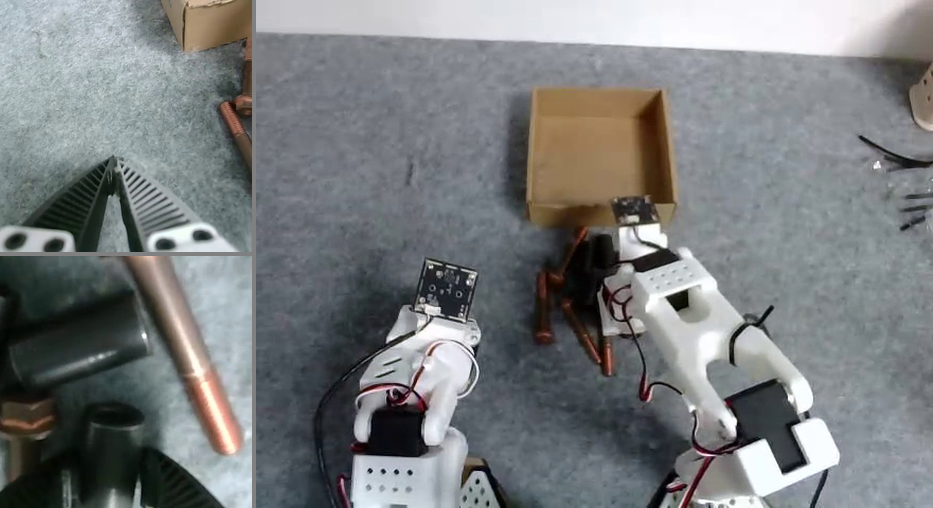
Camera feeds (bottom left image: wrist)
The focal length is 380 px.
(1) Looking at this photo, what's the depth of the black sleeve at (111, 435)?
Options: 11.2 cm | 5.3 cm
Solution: 11.2 cm
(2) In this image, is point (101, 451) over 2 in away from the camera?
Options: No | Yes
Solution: Yes
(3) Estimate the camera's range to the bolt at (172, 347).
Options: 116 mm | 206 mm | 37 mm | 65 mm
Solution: 116 mm
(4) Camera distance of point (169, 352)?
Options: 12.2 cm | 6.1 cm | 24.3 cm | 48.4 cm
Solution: 12.2 cm
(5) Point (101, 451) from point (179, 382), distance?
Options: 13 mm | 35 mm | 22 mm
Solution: 35 mm
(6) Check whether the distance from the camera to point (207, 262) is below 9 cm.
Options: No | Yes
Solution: No
